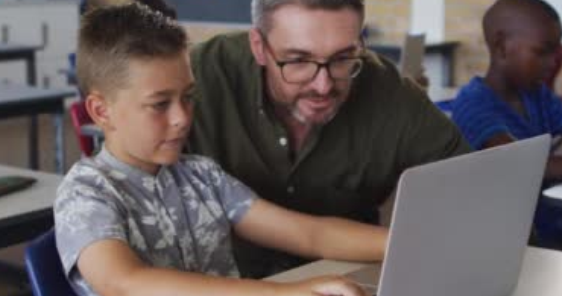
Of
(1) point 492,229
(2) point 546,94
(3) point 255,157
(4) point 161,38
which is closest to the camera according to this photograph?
(1) point 492,229

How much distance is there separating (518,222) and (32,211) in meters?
1.19

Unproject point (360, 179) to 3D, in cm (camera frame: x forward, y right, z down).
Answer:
(210, 15, 6)

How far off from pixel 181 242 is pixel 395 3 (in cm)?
496

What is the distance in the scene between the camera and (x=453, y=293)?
1.42 m

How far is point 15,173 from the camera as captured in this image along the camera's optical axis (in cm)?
267

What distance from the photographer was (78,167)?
1.68 meters

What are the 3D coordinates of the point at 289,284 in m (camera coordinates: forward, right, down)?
(1.45, 0.01, 0.18)

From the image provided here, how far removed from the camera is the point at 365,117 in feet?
6.83

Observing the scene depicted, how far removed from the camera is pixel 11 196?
2.46 meters

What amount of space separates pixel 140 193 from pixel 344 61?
1.35 ft

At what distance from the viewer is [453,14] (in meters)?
6.27

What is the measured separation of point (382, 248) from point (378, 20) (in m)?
4.94

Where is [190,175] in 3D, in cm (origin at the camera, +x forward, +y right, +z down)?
(180, -15, 4)

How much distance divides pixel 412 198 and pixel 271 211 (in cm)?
62

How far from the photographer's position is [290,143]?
206 centimetres

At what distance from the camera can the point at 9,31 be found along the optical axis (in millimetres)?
7541

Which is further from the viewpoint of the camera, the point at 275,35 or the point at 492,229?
the point at 275,35

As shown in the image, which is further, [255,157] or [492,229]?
[255,157]

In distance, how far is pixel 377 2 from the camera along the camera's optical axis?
6603mm

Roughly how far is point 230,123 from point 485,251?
0.77m

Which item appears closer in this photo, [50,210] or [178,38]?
[178,38]

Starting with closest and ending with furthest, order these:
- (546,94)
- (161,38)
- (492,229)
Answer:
(492,229) < (161,38) < (546,94)
